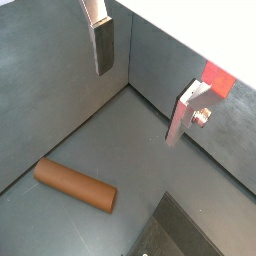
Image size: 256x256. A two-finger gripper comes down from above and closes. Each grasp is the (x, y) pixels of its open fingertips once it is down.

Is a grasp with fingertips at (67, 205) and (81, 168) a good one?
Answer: Yes

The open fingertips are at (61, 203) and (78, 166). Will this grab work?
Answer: Yes

